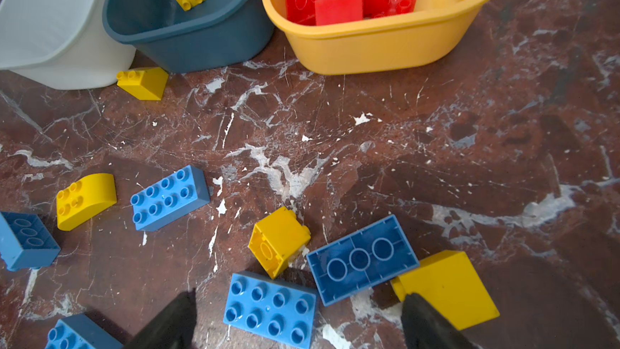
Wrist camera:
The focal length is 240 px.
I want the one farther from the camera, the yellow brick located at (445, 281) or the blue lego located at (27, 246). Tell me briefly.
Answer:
The blue lego is more distant.
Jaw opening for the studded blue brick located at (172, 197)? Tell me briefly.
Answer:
3.4 cm wide.
